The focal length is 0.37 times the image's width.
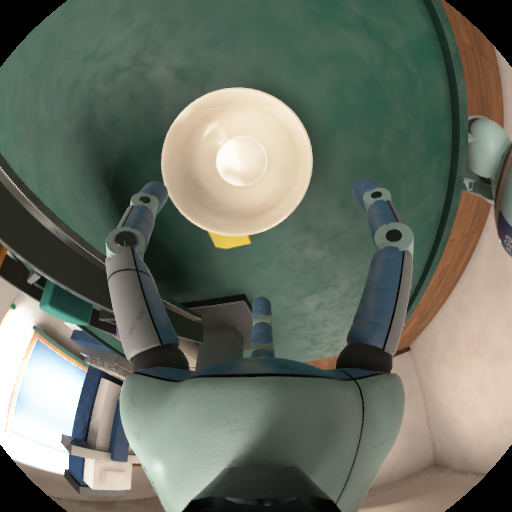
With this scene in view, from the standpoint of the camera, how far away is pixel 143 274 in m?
0.061

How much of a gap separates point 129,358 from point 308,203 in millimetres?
227

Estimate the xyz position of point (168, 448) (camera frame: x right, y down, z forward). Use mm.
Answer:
(-16, 34, 19)

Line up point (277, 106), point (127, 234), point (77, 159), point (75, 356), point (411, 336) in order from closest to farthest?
point (127, 234)
point (277, 106)
point (77, 159)
point (75, 356)
point (411, 336)

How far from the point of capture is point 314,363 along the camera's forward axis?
2.997 m

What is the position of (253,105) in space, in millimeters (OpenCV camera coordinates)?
(-2, -129, 129)

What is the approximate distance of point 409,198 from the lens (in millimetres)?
204

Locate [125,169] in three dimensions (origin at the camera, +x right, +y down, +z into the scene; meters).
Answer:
(-0.166, -0.110, 0.187)

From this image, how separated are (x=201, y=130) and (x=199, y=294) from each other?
0.275 meters

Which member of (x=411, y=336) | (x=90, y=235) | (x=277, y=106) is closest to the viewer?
(x=277, y=106)

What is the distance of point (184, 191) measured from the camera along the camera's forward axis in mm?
170

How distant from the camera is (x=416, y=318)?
6.990 feet

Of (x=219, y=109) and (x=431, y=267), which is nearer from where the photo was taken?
(x=219, y=109)

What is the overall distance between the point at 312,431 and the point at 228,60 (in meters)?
0.240

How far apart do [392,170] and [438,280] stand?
248.5 cm

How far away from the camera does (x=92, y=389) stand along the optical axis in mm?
695

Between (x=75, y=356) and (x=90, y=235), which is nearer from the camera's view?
(x=90, y=235)

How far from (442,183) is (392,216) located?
0.873 ft

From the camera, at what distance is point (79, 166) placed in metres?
0.171

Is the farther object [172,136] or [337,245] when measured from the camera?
[337,245]

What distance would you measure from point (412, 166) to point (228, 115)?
235 mm

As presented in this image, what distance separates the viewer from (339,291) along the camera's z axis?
13.13 inches

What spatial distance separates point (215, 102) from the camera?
0.402ft
